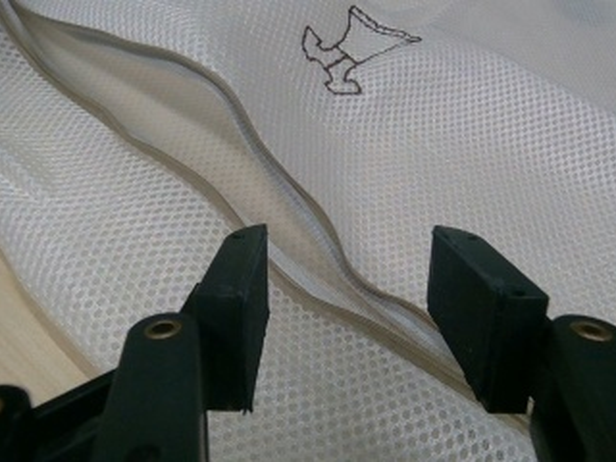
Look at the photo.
Looking from the camera, how much further away is point (x=153, y=210) than point (x=449, y=407)? Report lengths in mm.
=> about 31 millimeters
Distance from camera to point (x=154, y=201): does it exceed 400 millimeters? Yes or no?
=> no
I'd like the distance from the camera to point (x=422, y=68). Report lengths in mm.
=> about 235 millimeters
What's the spatial distance between point (x=418, y=29) and point (x=332, y=212)? Report lengths in mm.
=> about 148 millimeters
depth check: point (x=332, y=212) beyond point (x=455, y=272)? Yes or no?
=> yes
What depth would a depth sensor at the camera report for point (x=418, y=29)? Report lengths in mm.
=> about 257 millimeters
Tell me how far it is between point (x=154, y=201) and point (x=455, y=272). Report lengths in mm.
=> about 132 millimeters
